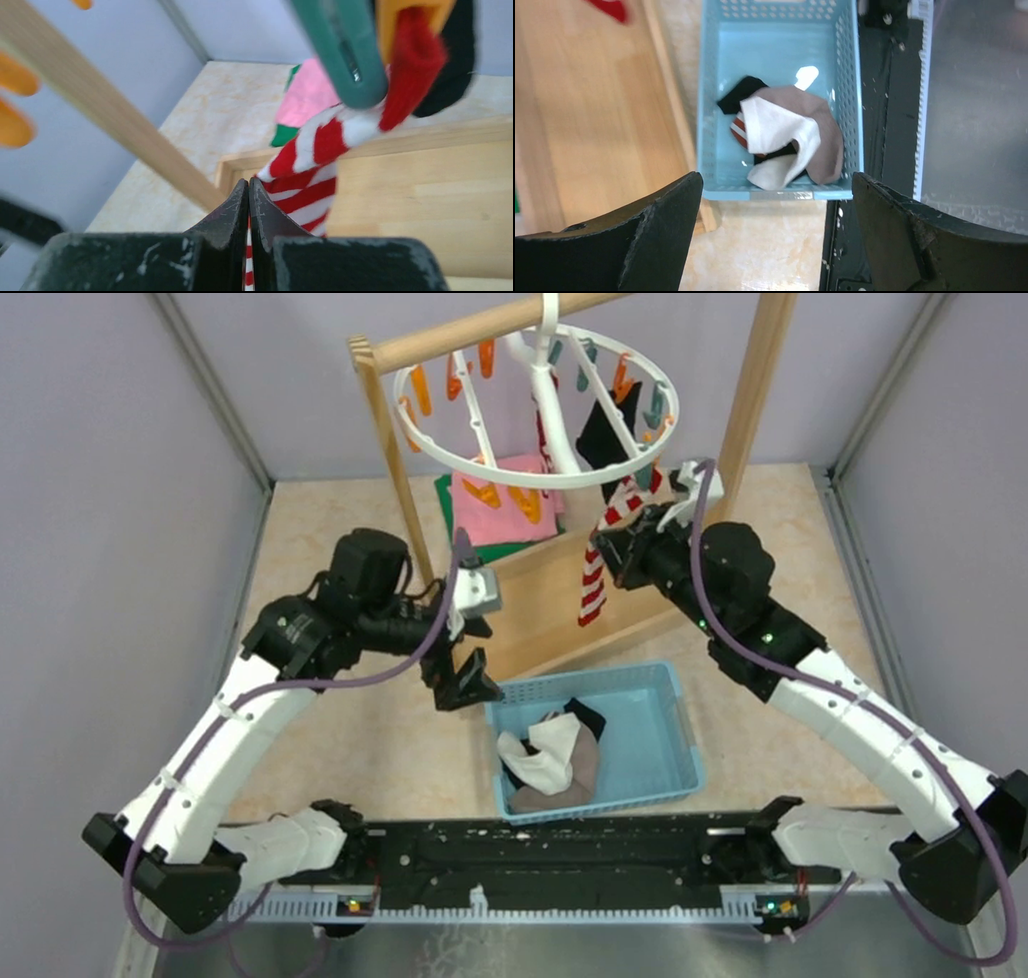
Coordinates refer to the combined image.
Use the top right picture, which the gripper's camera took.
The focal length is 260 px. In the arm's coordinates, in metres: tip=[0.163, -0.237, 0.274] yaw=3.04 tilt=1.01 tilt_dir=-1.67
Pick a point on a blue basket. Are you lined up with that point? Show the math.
Blue basket: at (709, 121)
Spot straight below the gripper: (774, 181)
Offset right in the image ~ -0.092 m
Offset up in the image ~ 0.082 m
Image right, in the arm's axes = (cos(yaw), sin(yaw)) = (cos(3.04), sin(3.04)) = (-0.995, 0.101)
Image up, in the arm's axes = (-sin(yaw), cos(yaw)) = (-0.101, -0.995)
Move = offset right * image right + offset up * image up = -0.092 * (-0.995, 0.101) + 0.082 * (-0.101, -0.995) = (0.083, -0.091) m
Target = tip + move = (0.163, -0.237) + (0.083, -0.091) = (0.246, -0.328) m
Distance to move = sqrt(0.083**2 + (-0.091)**2) = 0.123 m
Lined up (within 0.02 m)? 0.123 >= 0.02, so no
